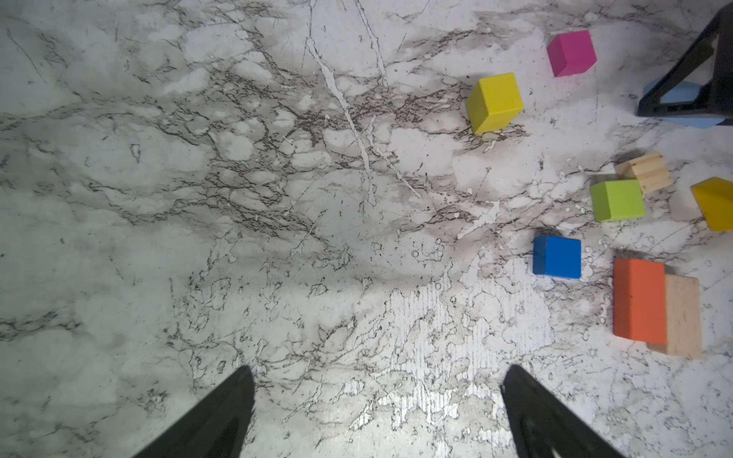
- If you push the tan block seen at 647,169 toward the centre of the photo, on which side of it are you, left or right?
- right
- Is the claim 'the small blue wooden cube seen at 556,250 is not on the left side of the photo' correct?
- yes
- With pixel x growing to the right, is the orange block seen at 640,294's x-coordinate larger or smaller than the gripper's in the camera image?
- larger
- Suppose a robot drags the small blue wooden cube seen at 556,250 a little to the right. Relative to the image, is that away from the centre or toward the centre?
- away from the centre
